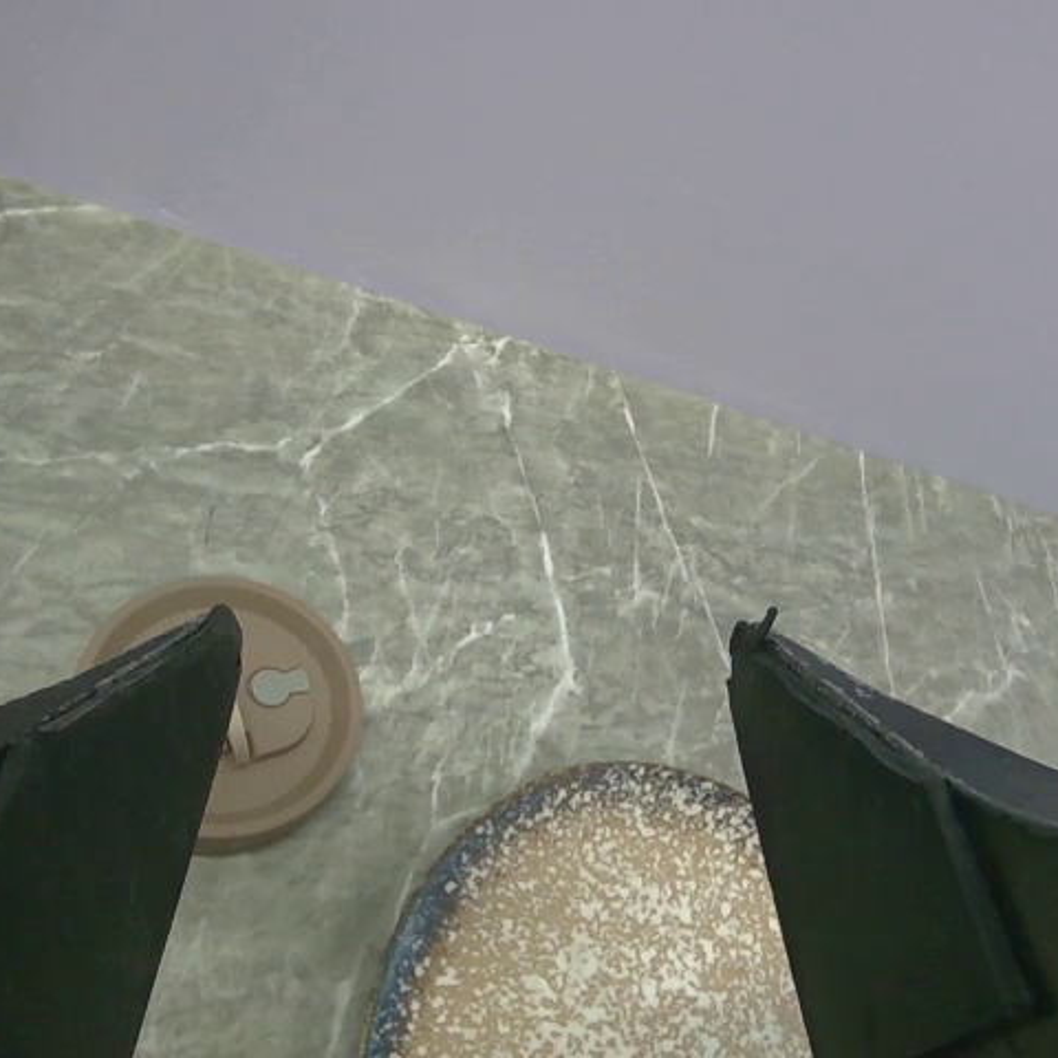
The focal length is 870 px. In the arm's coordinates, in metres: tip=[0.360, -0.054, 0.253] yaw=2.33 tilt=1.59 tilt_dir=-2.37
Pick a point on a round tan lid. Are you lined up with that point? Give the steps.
Round tan lid: pixel (294, 728)
Going straight down, the gripper lands at: (221, 967)
Offset right in the picture ≈ 0.005 m
Offset up in the picture ≈ 0.089 m
Picture right, in the arm's axes = (cos(yaw), sin(yaw)) = (cos(2.33), sin(2.33)) = (-0.688, 0.725)
Picture up, in the arm's axes = (-sin(yaw), cos(yaw)) = (-0.725, -0.688)
Move = offset right × picture right + offset up × picture up = 0.005 × (-0.688, 0.725) + 0.089 × (-0.725, -0.688) = (-0.068, -0.058) m
New position = tip + move = (0.360, -0.054) + (-0.068, -0.058) = (0.292, -0.112) m
Length of the move = √((-0.068)² + (-0.058)²) = 0.089 m
Lined up (within 0.02 m)? 0.089 ≥ 0.02, so no
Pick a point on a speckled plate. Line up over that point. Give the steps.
Speckled plate: pixel (598, 920)
Going straight down, the gripper lands at: (221, 967)
Offset right in the picture ≈ 0.153 m
Offset up in the picture ≈ 0.037 m
Picture right, in the arm's axes = (cos(yaw), sin(yaw)) = (cos(2.33), sin(2.33)) = (-0.688, 0.725)
Picture up, in the arm's axes = (-sin(yaw), cos(yaw)) = (-0.725, -0.688)
Move = offset right × picture right + offset up × picture up = 0.153 × (-0.688, 0.725) + 0.037 × (-0.725, -0.688) = (-0.132, 0.085) m
New position = tip + move = (0.360, -0.054) + (-0.132, 0.085) = (0.228, 0.031) m
Length of the move = √((-0.132)² + 0.085²) = 0.157 m
Lined up to begin with (within 0.02 m)? 0.157 ≥ 0.02, so no
